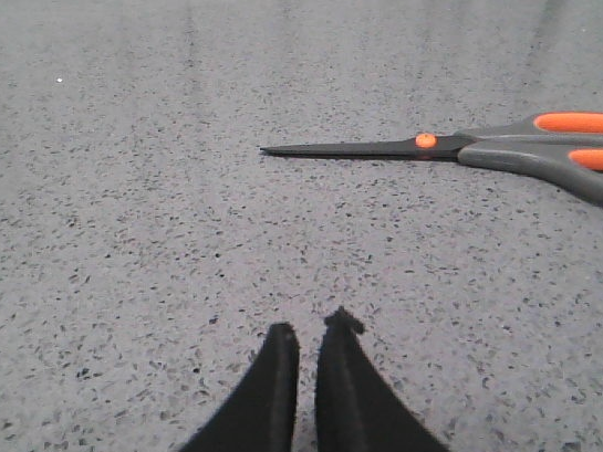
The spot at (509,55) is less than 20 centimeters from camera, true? Nope.
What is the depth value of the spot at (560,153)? ~25.2 centimeters.
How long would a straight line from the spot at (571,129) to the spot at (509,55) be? ~11.7 centimeters.
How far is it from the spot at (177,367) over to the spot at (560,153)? ~19.4 centimeters.
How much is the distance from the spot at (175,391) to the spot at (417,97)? ~23.0 centimeters.
